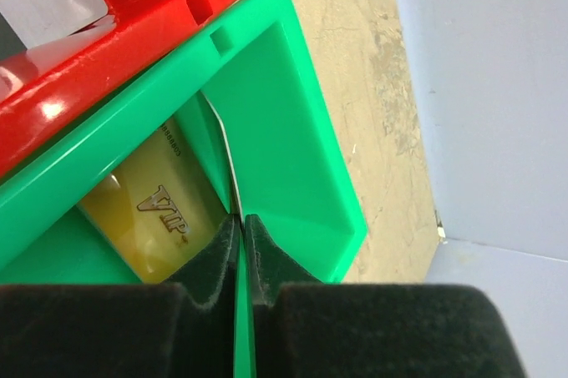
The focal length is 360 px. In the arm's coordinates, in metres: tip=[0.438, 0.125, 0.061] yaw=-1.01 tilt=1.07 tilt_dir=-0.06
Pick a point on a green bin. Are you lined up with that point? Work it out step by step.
Green bin: pixel (23, 239)
Where the gripper would land if it went straight down: (184, 209)
Offset right in the picture ≈ -0.086 m
Offset up in the picture ≈ 0.012 m (as if seen from straight overhead; perspective puts the point's pixel below the landing spot)
Picture right, in the arm's axes = (cos(yaw), sin(yaw)) = (cos(-1.01), sin(-1.01)) = (0.532, -0.847)
Picture up, in the arm's axes = (-sin(yaw), cos(yaw)) = (0.847, 0.532)
Move = offset right × picture right + offset up × picture up = -0.086 × (0.532, -0.847) + 0.012 × (0.847, 0.532) = (-0.036, 0.079) m
New position = tip + move = (0.438, 0.125) + (-0.036, 0.079) = (0.402, 0.204) m
Length of the move = √((-0.036)² + 0.079²) = 0.087 m
Lined up (within 0.02 m)? 0.087 ≥ 0.02, so no
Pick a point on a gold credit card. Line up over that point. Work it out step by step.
Gold credit card: pixel (154, 207)
Where the gripper would land if it went straight down: (184, 209)
Offset right in the picture ≈ -0.017 m
Offset up in the picture ≈ 0.003 m
Picture right, in the arm's axes = (cos(yaw), sin(yaw)) = (cos(-1.01), sin(-1.01)) = (0.532, -0.847)
Picture up, in the arm's axes = (-sin(yaw), cos(yaw)) = (0.847, 0.532)
Move = offset right × picture right + offset up × picture up = -0.017 × (0.532, -0.847) + 0.003 × (0.847, 0.532) = (-0.007, 0.016) m
New position = tip + move = (0.438, 0.125) + (-0.007, 0.016) = (0.431, 0.141) m
Length of the move = √((-0.007)² + 0.016²) = 0.017 m
Already lined up (within 0.02 m)? 0.017 < 0.02, so yes
